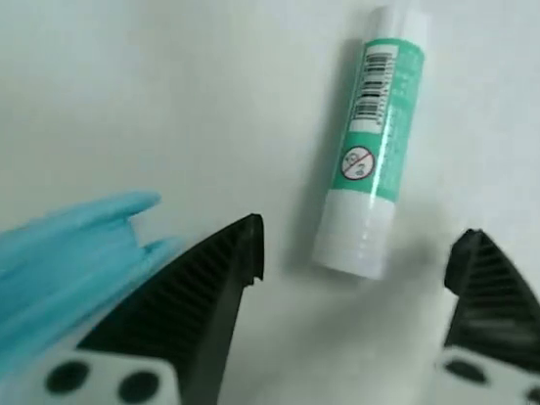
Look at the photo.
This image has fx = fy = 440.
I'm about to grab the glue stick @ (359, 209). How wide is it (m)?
I'd estimate 0.022 metres.
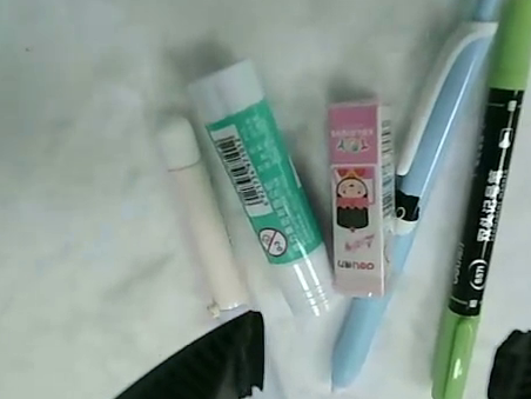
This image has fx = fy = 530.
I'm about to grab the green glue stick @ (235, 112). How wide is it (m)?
I'd estimate 0.018 metres.
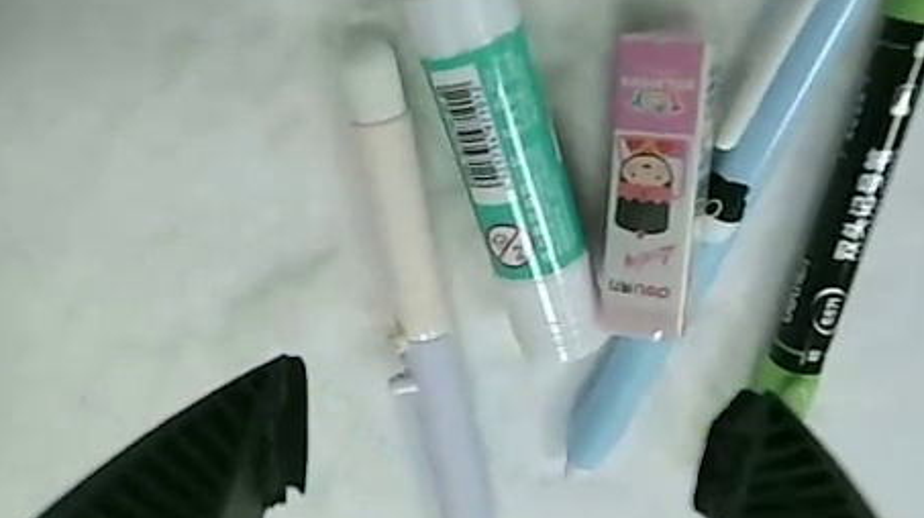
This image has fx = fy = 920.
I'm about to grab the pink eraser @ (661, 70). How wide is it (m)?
I'd estimate 0.016 metres.
